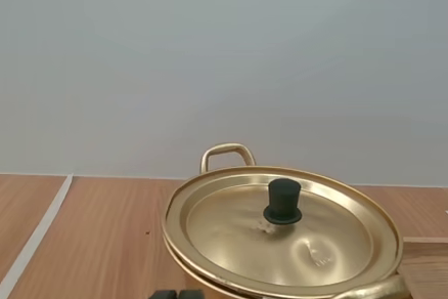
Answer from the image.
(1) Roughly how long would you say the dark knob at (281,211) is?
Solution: approx. 0.032 m
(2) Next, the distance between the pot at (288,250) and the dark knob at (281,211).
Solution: approx. 0.032 m
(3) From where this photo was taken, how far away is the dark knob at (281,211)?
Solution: approx. 0.277 m
